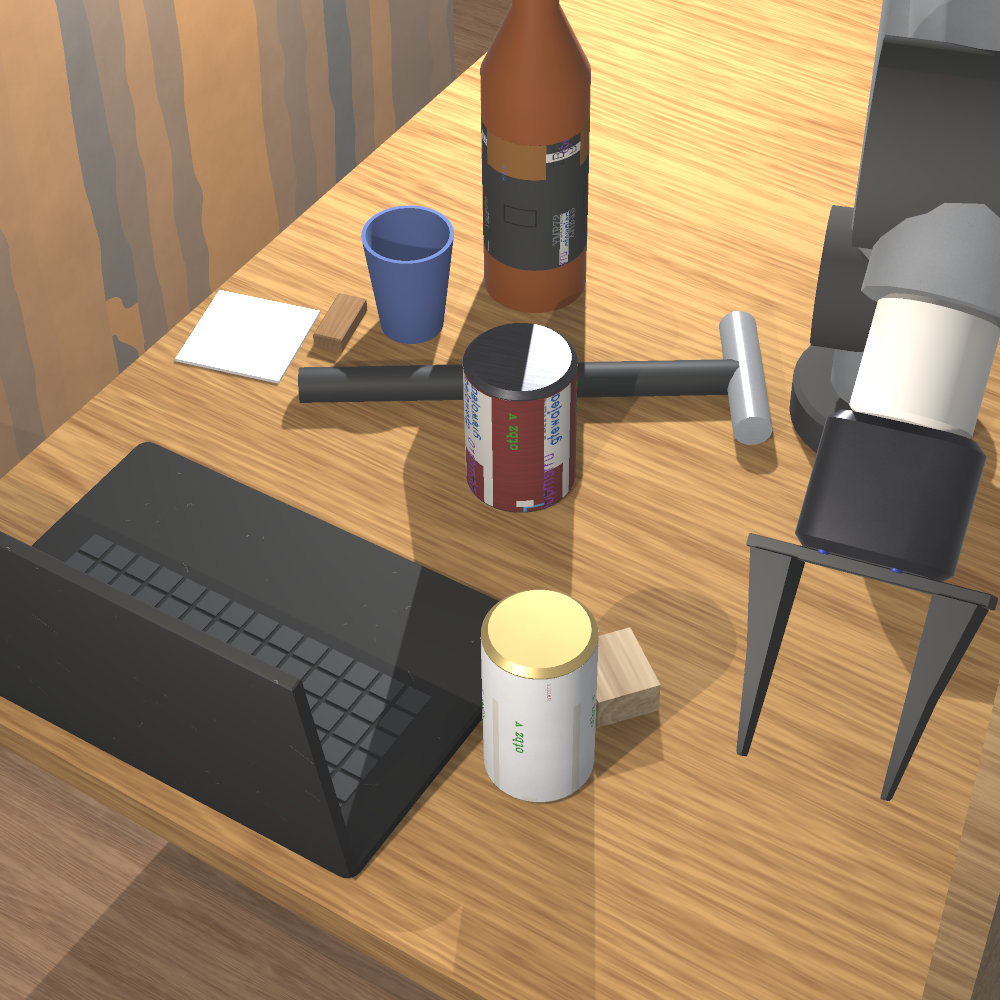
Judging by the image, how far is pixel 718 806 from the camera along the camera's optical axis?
1264mm

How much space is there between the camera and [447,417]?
4.921 feet

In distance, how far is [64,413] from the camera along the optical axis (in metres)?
2.030

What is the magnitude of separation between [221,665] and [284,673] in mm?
39

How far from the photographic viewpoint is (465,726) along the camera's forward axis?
129.3cm

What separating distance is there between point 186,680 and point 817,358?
558mm

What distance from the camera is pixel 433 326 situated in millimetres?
1549

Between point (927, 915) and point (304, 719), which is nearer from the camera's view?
point (304, 719)

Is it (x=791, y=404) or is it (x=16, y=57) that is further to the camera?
(x=16, y=57)

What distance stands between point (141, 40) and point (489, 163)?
0.540m

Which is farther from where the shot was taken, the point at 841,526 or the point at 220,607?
the point at 220,607

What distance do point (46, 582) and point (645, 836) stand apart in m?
0.376

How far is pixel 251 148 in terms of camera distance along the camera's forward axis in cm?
212.6

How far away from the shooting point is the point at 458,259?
5.319ft

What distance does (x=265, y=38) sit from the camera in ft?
6.799

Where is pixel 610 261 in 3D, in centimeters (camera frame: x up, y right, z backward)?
(18.0, 8.3, -161.8)

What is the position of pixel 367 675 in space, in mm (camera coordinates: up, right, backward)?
(-108, -81, -1320)
